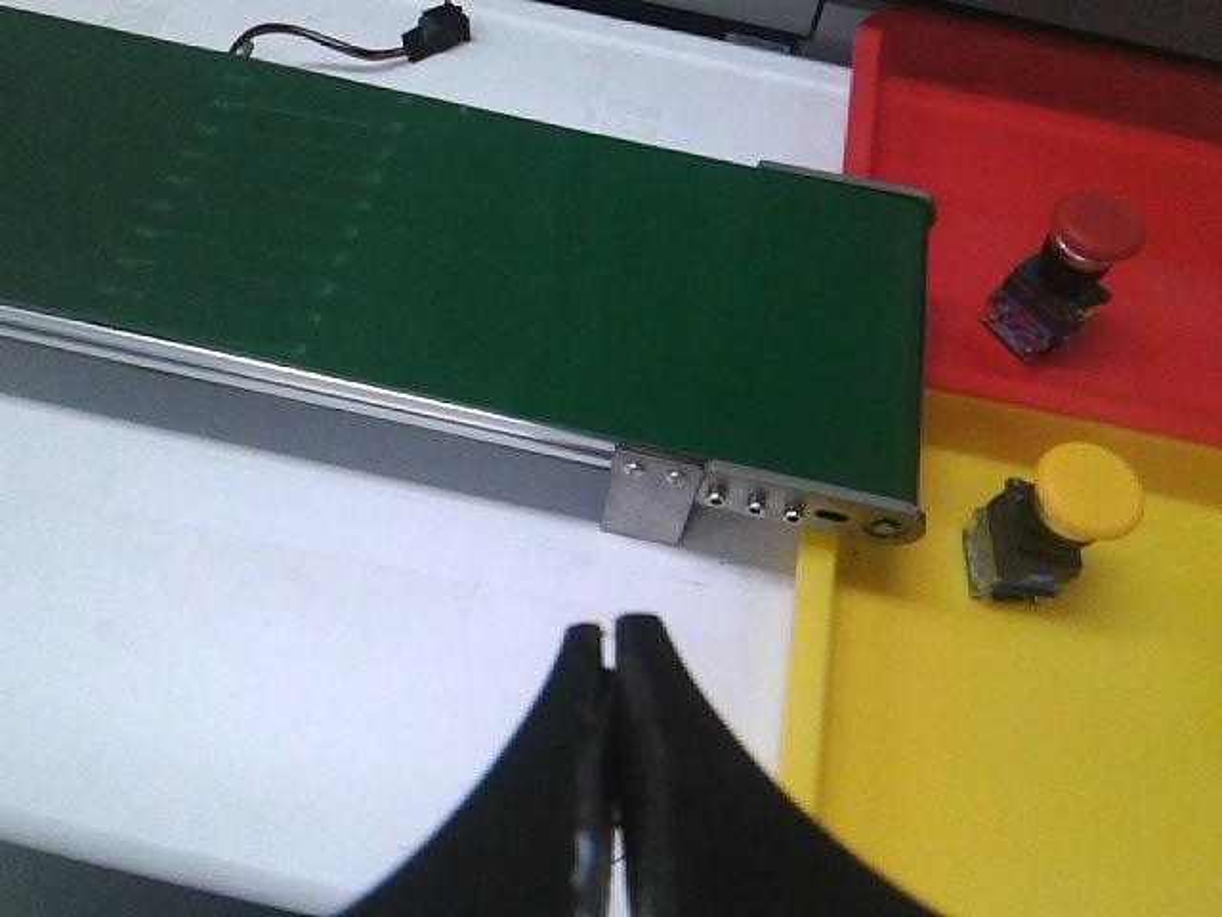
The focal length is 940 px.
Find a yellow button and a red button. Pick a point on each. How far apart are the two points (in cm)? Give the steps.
Yellow button: at (1079, 495), depth ≈ 33.1 cm
Red button: at (1087, 237), depth ≈ 39.1 cm
Gap in the image plane ≈ 10.8 cm
Depth gap = 39.1 - 33.1 = 6.0 cm
Total distance = sqrt(gap in the image plane^2 + depth gap^2) = sqrt(10.8^2 + 6.0^2) = 12.4 cm
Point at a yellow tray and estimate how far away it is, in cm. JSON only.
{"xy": [1030, 763], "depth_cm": 35.8}
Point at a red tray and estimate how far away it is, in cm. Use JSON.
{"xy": [993, 115], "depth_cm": 54.1}
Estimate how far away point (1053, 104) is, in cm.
54.2
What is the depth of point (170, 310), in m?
0.35
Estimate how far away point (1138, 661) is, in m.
0.38
